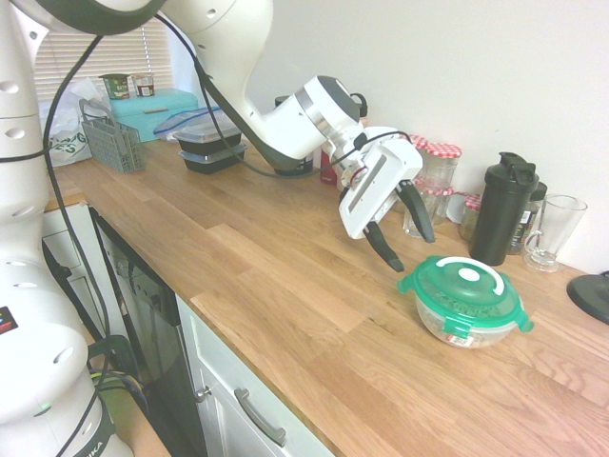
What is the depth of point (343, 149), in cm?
63.7
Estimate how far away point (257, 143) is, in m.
0.59
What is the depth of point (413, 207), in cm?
55.5
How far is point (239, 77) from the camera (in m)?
0.47
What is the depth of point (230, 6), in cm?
38.6
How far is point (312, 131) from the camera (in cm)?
59.8
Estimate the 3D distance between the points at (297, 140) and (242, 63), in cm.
17.7
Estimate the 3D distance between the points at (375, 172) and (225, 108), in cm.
25.5
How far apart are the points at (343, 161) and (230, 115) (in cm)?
20.6
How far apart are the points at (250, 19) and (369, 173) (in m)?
0.30
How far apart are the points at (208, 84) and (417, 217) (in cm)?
34.2
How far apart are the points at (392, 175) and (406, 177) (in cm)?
2.2
